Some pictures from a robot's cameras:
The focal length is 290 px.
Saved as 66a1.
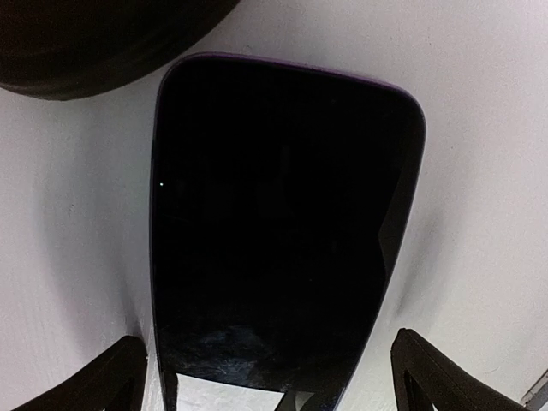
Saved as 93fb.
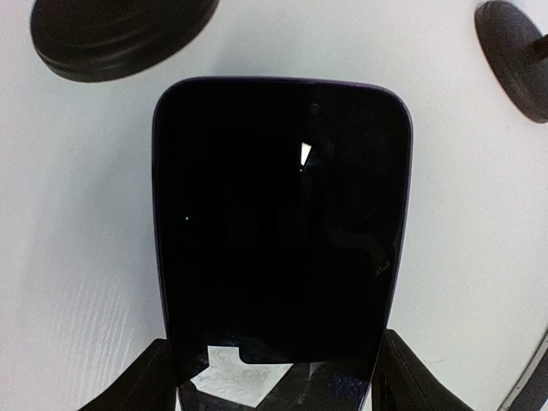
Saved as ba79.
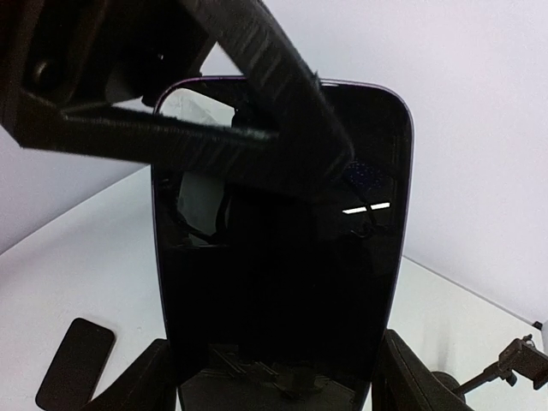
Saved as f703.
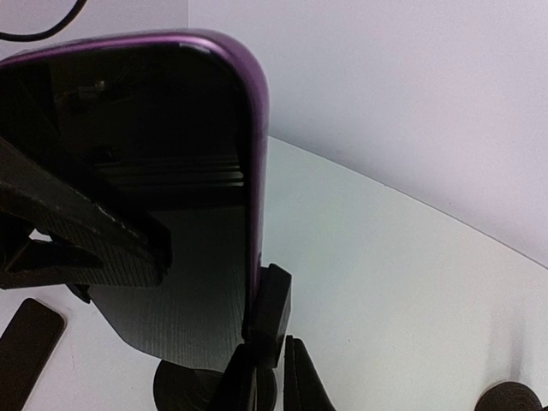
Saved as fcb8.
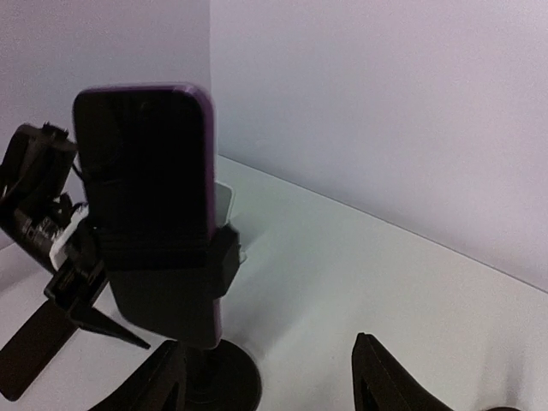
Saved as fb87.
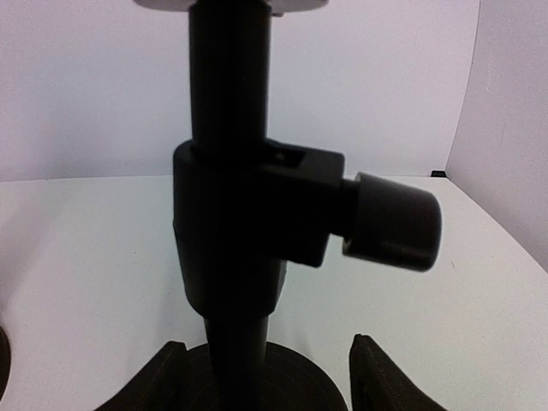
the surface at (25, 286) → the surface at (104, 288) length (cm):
8.2
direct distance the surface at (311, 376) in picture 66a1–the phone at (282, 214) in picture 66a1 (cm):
7.0
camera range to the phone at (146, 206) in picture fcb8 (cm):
12.9
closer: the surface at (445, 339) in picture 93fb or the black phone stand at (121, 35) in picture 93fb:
black phone stand at (121, 35) in picture 93fb
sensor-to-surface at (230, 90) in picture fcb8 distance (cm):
66.9
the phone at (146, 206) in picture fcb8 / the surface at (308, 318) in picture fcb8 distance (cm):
27.0
